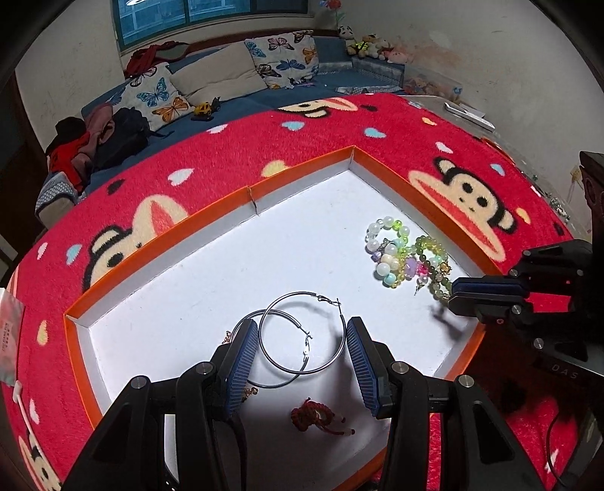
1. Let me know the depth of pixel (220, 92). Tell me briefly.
Roughly 111.8 cm.
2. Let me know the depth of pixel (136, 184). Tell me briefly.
Roughly 22.3 cm.
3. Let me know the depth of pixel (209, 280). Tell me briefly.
Roughly 15.7 cm.
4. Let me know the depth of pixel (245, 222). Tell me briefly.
Roughly 18.4 cm.
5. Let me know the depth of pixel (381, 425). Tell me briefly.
Roughly 11.1 cm.
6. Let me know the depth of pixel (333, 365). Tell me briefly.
Roughly 13.2 cm.
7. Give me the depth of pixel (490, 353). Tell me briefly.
13.3 cm or so.
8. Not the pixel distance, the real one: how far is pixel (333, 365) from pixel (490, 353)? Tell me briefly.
Best guess: 13.8 cm.
